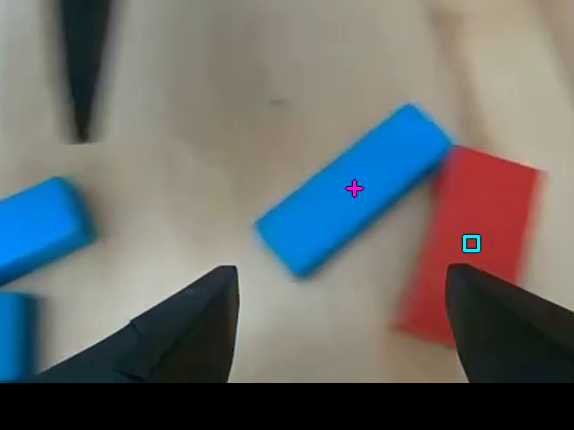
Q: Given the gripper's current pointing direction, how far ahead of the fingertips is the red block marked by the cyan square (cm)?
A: Roughly 3.3 cm
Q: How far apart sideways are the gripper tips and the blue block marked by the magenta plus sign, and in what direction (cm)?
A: Right: 0.9 cm
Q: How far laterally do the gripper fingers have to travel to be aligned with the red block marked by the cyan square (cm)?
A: Right: 4.2 cm
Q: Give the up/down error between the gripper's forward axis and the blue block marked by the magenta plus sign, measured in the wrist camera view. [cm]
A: Up: 0.8 cm
